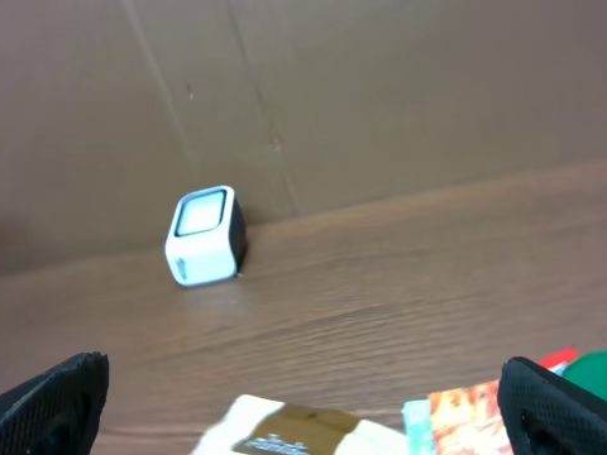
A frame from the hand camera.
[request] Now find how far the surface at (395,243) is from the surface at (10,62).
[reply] approx. 634 mm
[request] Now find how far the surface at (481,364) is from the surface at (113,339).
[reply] approx. 404 mm
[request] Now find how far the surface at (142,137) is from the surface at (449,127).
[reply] approx. 462 mm
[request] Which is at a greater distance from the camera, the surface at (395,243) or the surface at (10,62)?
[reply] the surface at (10,62)
